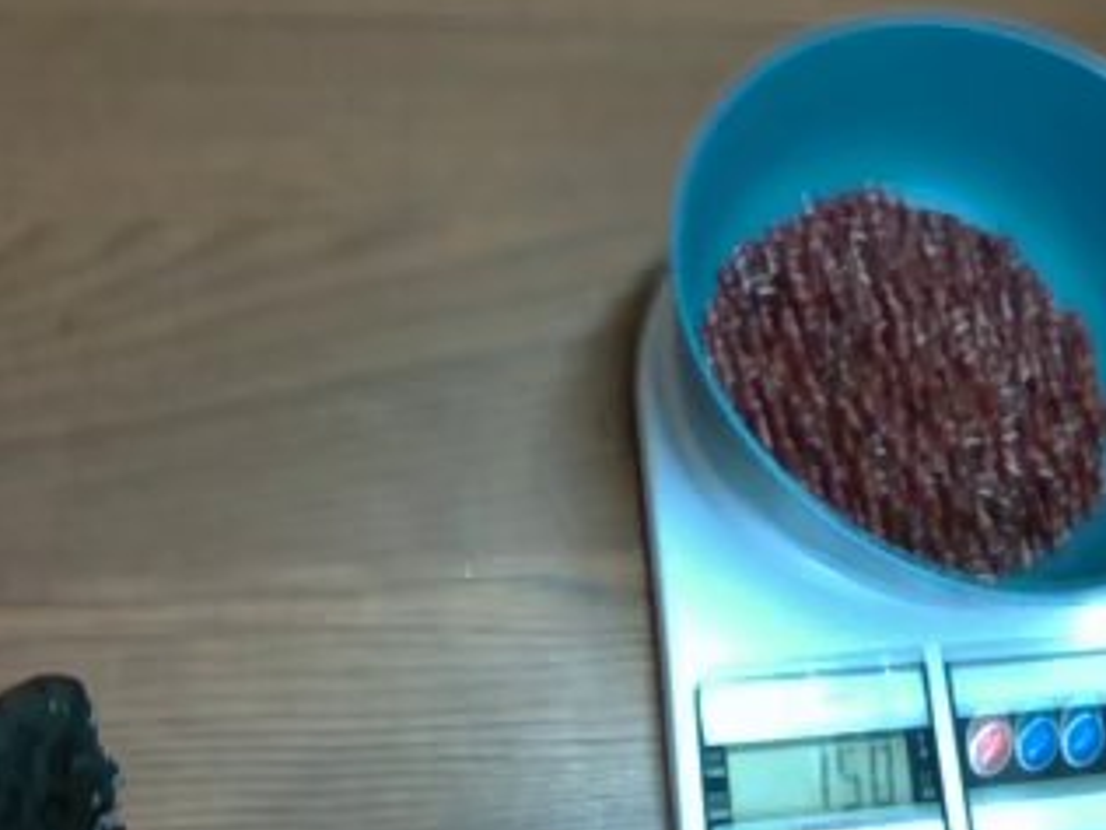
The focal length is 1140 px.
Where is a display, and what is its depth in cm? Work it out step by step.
Pixel: (838, 775)
Opposite edges: (728, 785), (909, 768)
Size in pixels = sqrt((909 - 728)**2 + (785 - 768)**2) = 182 px
Actual size ~ 5.1 cm
Distance = focal length * actual size / size in pixels = 1140 * 5.1 / 182 = 31.9 cm
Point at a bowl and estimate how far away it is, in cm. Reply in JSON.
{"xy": [953, 110], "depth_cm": 34.9}
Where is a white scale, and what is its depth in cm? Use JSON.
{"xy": [922, 719], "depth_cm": 31.9}
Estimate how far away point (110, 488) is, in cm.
32.8
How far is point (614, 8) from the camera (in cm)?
44.5
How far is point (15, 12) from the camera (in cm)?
39.8
